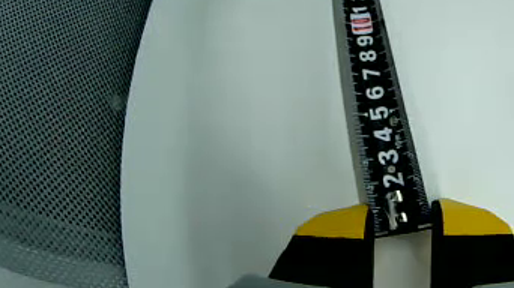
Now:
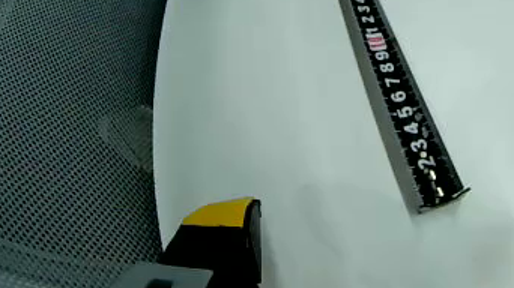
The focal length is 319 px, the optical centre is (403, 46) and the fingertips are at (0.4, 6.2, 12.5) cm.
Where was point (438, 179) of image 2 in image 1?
[404, 202]
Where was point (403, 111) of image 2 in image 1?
[377, 112]
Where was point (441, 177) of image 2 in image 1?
[408, 201]
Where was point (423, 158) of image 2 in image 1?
[390, 173]
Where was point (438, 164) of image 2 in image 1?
[406, 184]
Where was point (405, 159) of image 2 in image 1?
[367, 173]
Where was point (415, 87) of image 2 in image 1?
[396, 84]
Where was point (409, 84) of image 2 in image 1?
[390, 79]
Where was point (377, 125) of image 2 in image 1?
[347, 124]
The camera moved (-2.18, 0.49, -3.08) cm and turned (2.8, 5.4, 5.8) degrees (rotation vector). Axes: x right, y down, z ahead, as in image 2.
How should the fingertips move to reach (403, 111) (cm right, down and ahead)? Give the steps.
Match in image 1: (377, 112)
Lens distortion: small
Without the rotation = (377, 112) rotated by (-2.8, -5.4, -5.8) degrees = (354, 133)
Shift in x = 354 - 403 = -49 px
Pixels from centre = 354 - 403 = -49 px
Depth = (focal length * move right - pixels from centre * move ahead) / shift = (319 * (-2.18) - (-49) * (-3.08)) / (-49) = (-695.42 - 150.92) / (-49) = -846.34 / (-49) = 17.3 cm
Right of the camera = (x - centre x) * depth / focal length = (403 - 403) * 17.3 / 319 = 0.0 cm
Down from the camera = (y - centre y) * depth / focal length = (111 - 46) * 17.3 / 319 = 3.5 cm
From the fingertips = (right, down, depth) - fingertips = (0.0, 3.5, 17.3) - (0.4, 6.2, 12.5) = (-0.4, -2.7, 4.8) cm
Between the fingers? no
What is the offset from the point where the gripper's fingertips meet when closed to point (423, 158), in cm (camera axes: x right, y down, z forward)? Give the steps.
Match in image 1: (390, 173)
Lens distortion: small
Without the rotation = (390, 173) rotated by (-2.8, -5.4, -5.8) degrees = (373, 195)
Shift in x = 373 - 423 = -50 px
Pixels from centre = 373 - 403 = -30 px
Depth = (focal length * move right - pixels from centre * move ahead) / shift = (319 * (-2.18) - (-30) * (-3.08)) / (-50) = (-695.42 - 92.4) / (-50) = -787.82 / (-50) = 15.8 cm
Right of the camera ≈ 1.0 cm
Down from the camera ≈ 5.8 cm
From the fingertips = (right, down, depth) - fingertips = (1.0, 5.8, 15.8) - (0.4, 6.2, 12.5) = (0.6, -0.4, 3.3) cm
Between the fingers? no
